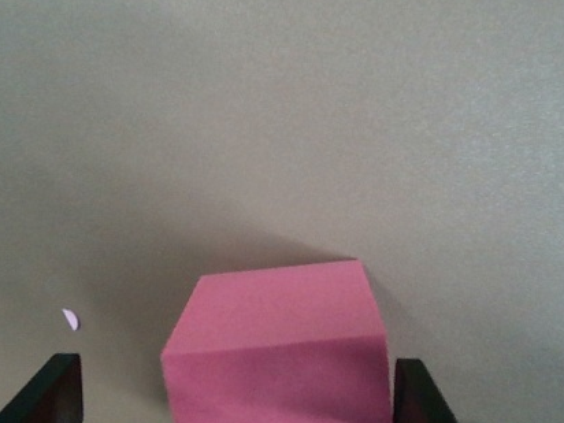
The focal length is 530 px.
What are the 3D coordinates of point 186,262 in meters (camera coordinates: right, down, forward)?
(-0.035, 0.018, 0.195)

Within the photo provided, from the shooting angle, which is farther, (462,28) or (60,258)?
(60,258)

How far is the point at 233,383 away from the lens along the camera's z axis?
0.450 feet

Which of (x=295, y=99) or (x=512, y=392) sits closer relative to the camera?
(x=295, y=99)

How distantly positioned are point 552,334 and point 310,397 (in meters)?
0.110

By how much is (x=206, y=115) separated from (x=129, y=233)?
51 millimetres

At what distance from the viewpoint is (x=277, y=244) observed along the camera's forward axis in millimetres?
192

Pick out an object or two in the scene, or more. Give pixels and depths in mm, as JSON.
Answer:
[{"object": "crimson cube", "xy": [282, 383], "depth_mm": 137}]

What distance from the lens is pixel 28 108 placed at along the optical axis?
18.3cm

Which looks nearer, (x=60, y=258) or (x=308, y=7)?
(x=308, y=7)

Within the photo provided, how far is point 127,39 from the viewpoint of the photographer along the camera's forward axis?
177 millimetres

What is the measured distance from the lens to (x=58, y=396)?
0.136 metres

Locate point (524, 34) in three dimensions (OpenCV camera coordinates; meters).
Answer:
(0.081, -0.059, 0.174)

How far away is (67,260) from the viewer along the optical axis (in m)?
0.196

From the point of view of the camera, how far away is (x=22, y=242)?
0.194m

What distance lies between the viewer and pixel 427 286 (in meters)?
0.195

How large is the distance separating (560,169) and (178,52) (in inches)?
5.43
